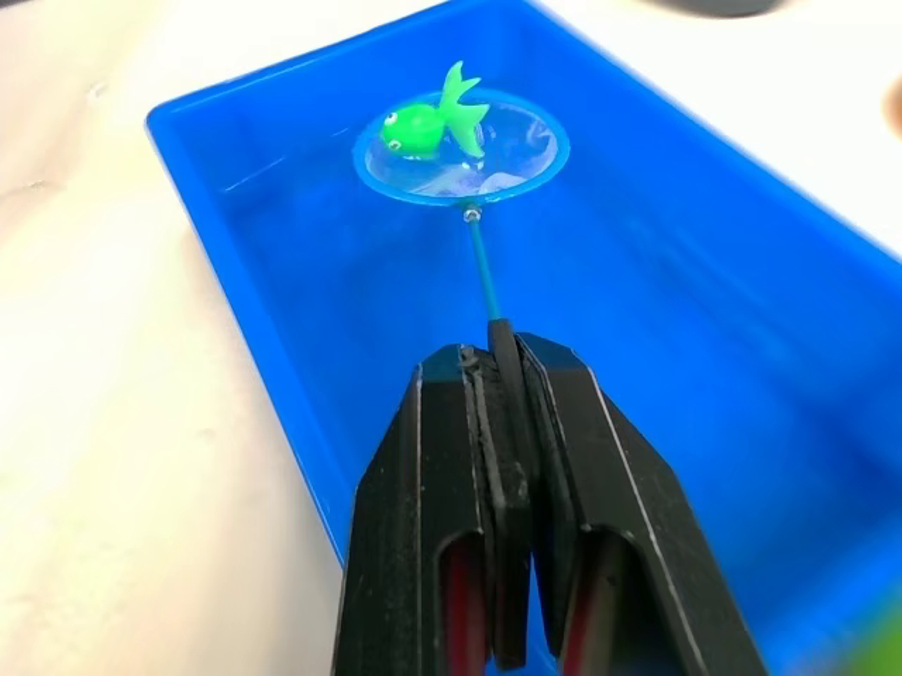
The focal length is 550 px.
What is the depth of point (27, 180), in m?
0.331
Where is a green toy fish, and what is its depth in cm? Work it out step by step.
Location: (415, 127)
Endpoints: (398, 109), (486, 109)
Size in pixels = 486 − 398 = 88 px
Physical size ≈ 3.4 cm
Distance = focal length × physical size / size in pixels = 550 × 3.4 / 88 = 21.2 cm
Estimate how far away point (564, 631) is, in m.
0.063
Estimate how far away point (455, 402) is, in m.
0.070
